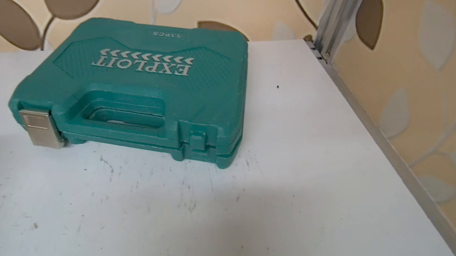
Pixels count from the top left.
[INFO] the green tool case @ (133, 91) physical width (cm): 24
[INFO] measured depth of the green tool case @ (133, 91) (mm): 262
